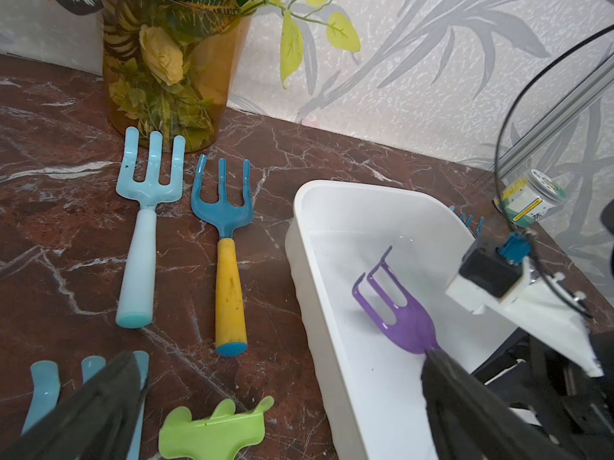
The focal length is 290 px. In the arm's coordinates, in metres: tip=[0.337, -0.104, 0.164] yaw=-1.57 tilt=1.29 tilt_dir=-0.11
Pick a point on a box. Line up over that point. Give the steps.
Box: pixel (314, 269)
Going straight down, the gripper lands at: (202, 443)
Offset right in the image ≈ 0.062 m
Offset up in the image ≈ 0.103 m
Image right, in the arm's axes = (cos(yaw), sin(yaw)) = (cos(-1.57), sin(-1.57)) = (0.001, -1.000)
Image up, in the arm's axes = (-sin(yaw), cos(yaw)) = (1.000, 0.001)
Move = offset right × image right + offset up × image up = 0.062 × (0.001, -1.000) + 0.103 × (1.000, 0.001) = (0.103, -0.062) m
New position = tip + move = (0.337, -0.104) + (0.103, -0.062) = (0.440, -0.166) m
Length of the move = √(0.103² + (-0.062)²) = 0.120 m
Lined up to begin with (within 0.02 m)? 0.120 ≥ 0.02, so no
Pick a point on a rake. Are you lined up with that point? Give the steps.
Rake: pixel (398, 313)
Going straight down, the gripper lands at: (202, 443)
Offset right in the image ≈ 0.196 m
Offset up in the image ≈ 0.118 m
Image right, in the arm's axes = (cos(yaw), sin(yaw)) = (cos(-1.57), sin(-1.57)) = (0.001, -1.000)
Image up, in the arm's axes = (-sin(yaw), cos(yaw)) = (1.000, 0.001)
Move = offset right × image right + offset up × image up = 0.196 × (0.001, -1.000) + 0.118 × (1.000, 0.001) = (0.118, -0.196) m
New position = tip + move = (0.337, -0.104) + (0.118, -0.196) = (0.455, -0.300) m
Length of the move = √(0.118² + (-0.196)²) = 0.229 m
Lined up (within 0.02 m)? 0.229 ≥ 0.02, so no
